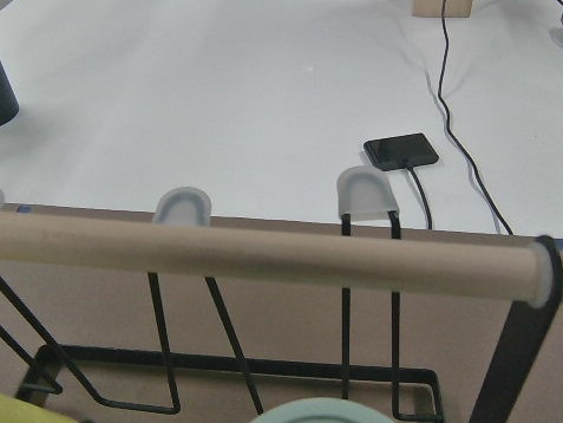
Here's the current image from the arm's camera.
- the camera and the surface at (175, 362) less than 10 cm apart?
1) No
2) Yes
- 1
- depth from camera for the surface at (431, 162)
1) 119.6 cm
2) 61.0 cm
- 2
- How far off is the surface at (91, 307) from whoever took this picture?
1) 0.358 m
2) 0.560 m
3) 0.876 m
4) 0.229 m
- 1
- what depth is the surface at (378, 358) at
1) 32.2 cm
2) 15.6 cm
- 1
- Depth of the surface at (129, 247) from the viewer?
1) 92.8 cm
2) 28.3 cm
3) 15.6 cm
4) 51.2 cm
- 3
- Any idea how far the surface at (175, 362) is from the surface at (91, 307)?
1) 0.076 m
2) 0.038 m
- 1
